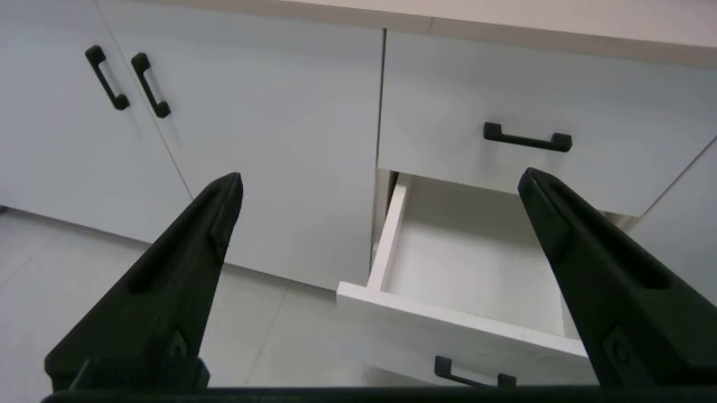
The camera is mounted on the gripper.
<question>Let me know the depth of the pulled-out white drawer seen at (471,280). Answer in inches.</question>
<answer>about 25.3 in</answer>
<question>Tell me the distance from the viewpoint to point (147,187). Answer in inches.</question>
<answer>about 30.5 in</answer>
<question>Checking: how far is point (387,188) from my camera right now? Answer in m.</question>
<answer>about 0.599 m</answer>
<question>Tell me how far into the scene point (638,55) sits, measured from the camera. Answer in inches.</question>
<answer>about 13.9 in</answer>
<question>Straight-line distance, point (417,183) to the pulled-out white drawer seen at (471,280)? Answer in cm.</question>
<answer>about 23.7 cm</answer>
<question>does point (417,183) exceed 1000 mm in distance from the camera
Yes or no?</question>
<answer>no</answer>
